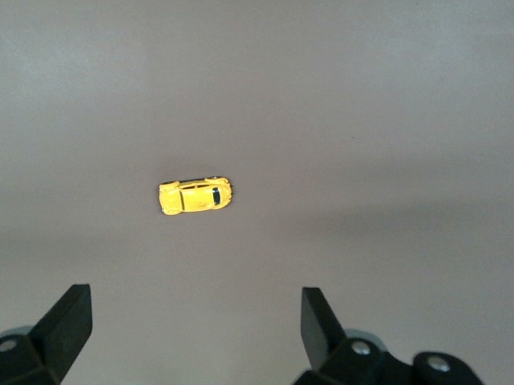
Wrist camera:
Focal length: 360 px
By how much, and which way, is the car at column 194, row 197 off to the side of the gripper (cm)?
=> left by 2.7
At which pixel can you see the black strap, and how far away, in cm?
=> not visible
